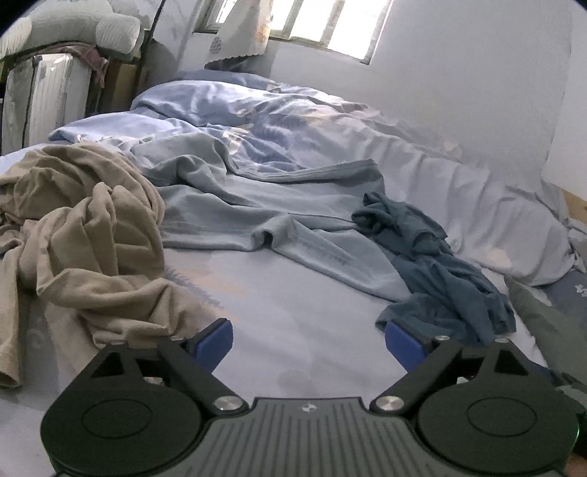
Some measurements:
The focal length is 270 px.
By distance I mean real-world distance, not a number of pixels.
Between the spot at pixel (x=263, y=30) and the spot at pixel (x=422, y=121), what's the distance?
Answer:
The distance is about 33.8 inches.
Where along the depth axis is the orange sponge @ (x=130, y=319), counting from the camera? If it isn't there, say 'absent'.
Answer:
absent
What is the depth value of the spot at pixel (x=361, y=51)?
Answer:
42.2 inches from the camera.
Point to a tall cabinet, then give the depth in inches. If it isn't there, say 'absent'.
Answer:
absent
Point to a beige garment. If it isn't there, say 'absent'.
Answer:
(x=92, y=257)
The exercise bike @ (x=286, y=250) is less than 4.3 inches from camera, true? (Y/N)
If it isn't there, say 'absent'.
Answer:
absent
